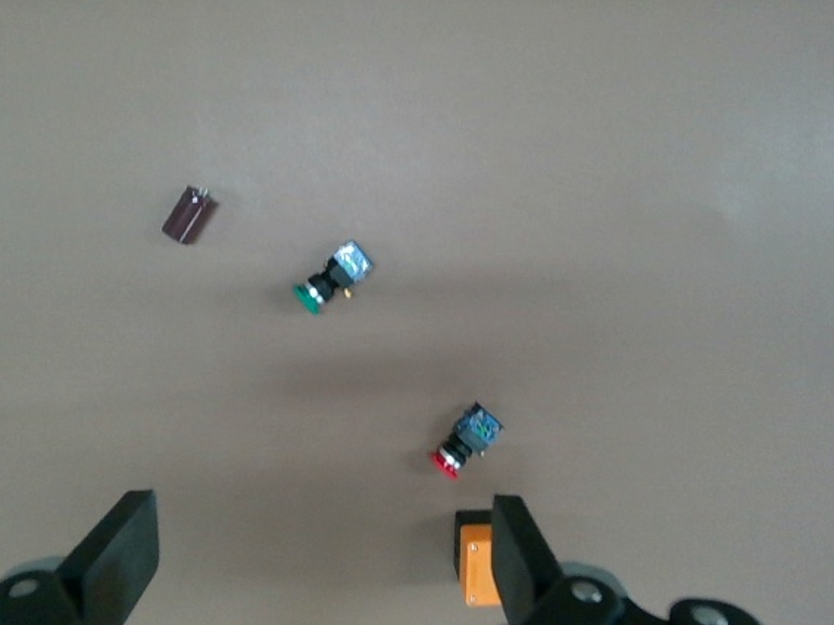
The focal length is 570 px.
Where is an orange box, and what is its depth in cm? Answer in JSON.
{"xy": [477, 565], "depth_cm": 57.2}
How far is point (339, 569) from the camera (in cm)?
63.2
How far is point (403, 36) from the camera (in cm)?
54.7
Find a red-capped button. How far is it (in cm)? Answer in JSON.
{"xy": [467, 437], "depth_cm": 58.6}
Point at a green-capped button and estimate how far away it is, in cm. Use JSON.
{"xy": [331, 277], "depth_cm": 55.7}
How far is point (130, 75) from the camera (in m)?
0.542
